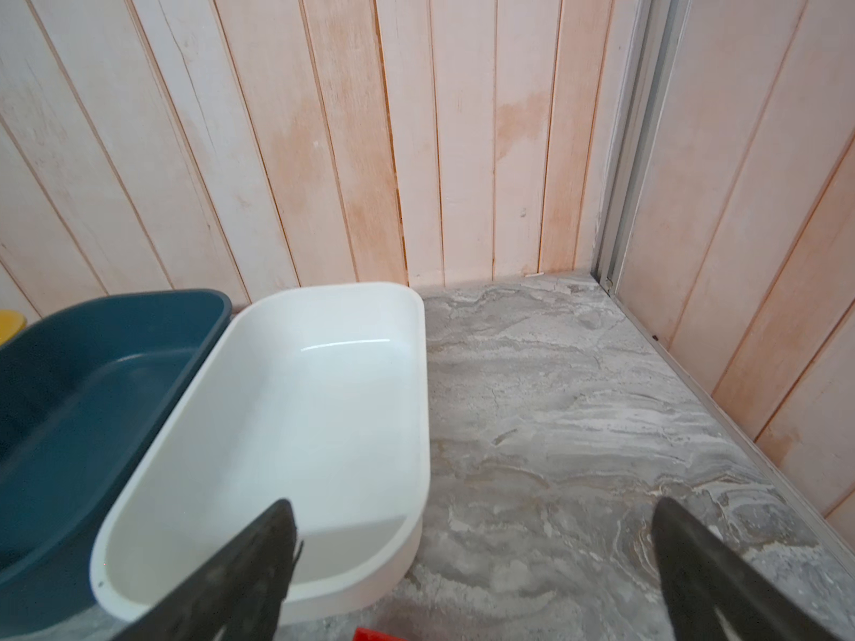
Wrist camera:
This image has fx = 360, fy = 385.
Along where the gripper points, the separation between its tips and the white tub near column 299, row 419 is 18 centimetres.
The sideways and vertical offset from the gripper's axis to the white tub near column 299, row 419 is 15 centimetres left and 12 centimetres down.
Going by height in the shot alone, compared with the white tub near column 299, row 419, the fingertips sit lower.
